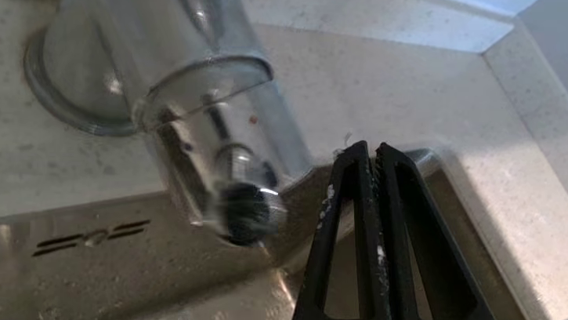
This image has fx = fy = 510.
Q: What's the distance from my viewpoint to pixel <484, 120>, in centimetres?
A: 50.1
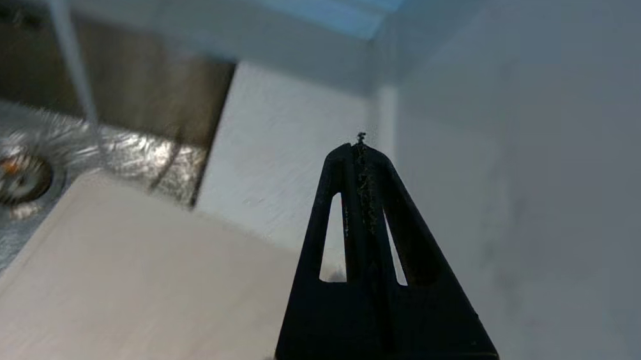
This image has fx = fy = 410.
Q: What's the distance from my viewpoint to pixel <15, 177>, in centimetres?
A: 53.3
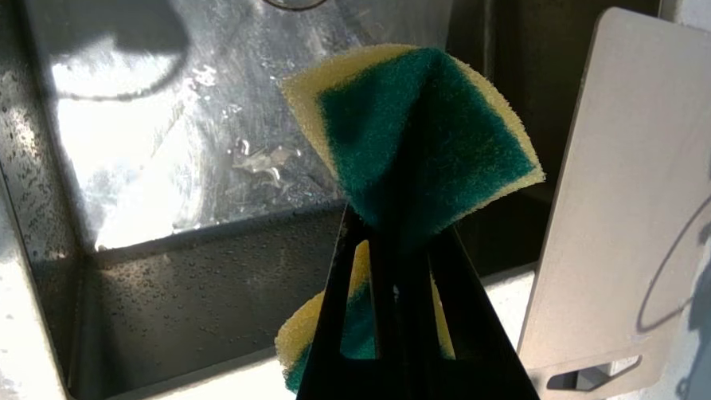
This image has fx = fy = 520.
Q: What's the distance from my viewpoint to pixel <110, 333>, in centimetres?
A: 37.8
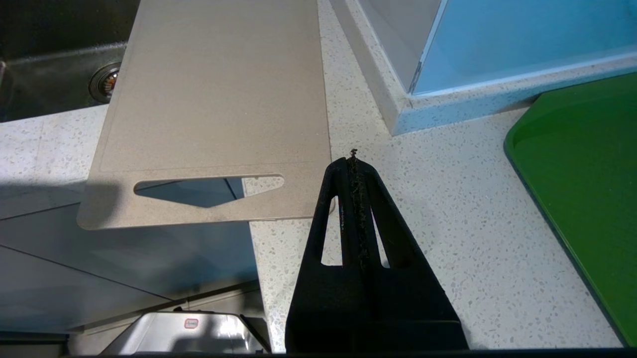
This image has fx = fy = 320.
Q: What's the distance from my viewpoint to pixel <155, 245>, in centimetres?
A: 55.5
